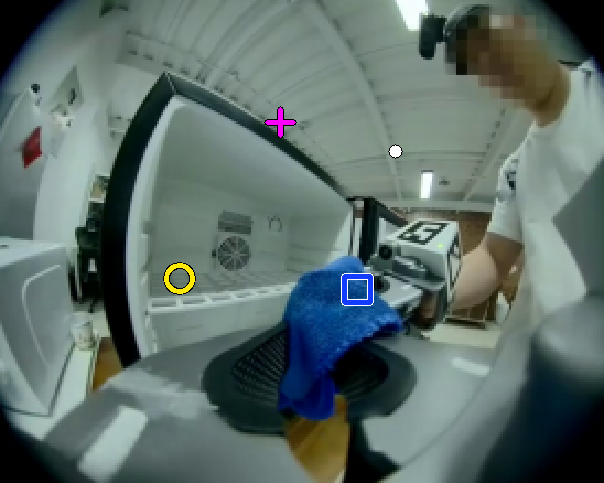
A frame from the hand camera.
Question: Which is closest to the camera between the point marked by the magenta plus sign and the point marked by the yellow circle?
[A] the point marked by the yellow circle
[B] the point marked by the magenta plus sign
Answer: A

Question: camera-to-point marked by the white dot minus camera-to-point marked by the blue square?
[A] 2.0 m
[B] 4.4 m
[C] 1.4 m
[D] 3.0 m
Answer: A

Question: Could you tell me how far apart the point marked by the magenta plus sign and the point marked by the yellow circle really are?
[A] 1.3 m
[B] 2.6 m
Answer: B

